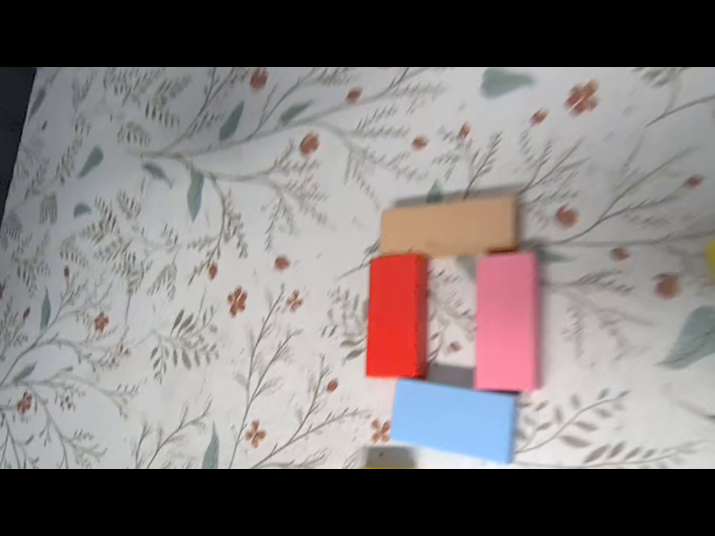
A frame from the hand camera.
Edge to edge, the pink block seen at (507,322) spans 3.1 centimetres.
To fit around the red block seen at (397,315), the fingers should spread 3.3 centimetres.
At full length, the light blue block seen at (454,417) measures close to 6.0 centimetres.
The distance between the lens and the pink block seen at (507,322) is 25.3 centimetres.
